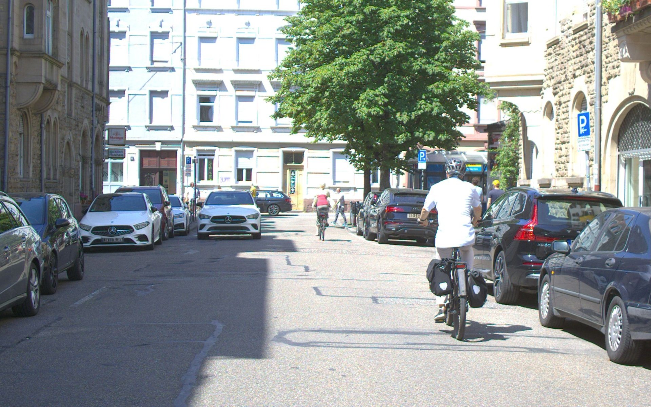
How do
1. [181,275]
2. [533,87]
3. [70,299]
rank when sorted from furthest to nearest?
1. [533,87]
2. [181,275]
3. [70,299]

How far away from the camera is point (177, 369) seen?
31.4 feet

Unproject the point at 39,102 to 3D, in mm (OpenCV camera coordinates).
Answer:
(-8459, -2854, 34638)

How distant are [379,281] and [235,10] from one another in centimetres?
5431

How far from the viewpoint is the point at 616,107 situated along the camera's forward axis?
2579 centimetres

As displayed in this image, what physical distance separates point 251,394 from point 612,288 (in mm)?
4198

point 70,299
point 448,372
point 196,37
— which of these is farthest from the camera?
point 196,37

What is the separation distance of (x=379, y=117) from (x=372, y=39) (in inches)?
123

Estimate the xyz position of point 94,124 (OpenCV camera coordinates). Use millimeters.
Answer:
(-9123, -2952, 46280)

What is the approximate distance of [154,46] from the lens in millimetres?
71213

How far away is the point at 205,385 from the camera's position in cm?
888

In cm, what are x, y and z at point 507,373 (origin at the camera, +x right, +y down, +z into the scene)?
(156, 146, 981)

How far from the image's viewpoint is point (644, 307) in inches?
403

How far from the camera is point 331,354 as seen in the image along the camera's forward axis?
10.5 metres

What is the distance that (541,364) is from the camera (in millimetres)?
10336

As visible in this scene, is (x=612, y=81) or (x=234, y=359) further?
(x=612, y=81)

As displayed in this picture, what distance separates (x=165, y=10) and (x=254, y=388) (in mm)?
64481

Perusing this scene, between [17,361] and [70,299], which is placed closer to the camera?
[17,361]

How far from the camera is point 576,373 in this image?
390 inches

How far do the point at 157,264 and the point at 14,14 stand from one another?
14.0 m

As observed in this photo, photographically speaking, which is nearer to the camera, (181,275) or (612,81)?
(181,275)

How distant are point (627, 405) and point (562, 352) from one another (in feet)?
8.45

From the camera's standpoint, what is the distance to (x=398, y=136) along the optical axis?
43321 mm
